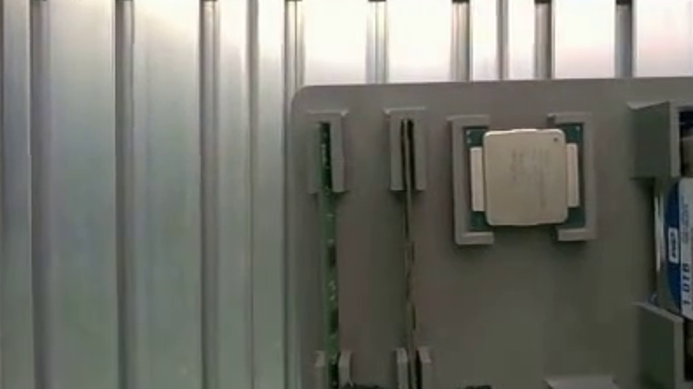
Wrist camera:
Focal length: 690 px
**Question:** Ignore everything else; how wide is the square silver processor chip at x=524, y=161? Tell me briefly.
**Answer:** About 3.8cm across.

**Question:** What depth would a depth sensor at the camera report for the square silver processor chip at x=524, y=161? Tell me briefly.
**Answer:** Around 31.0cm.

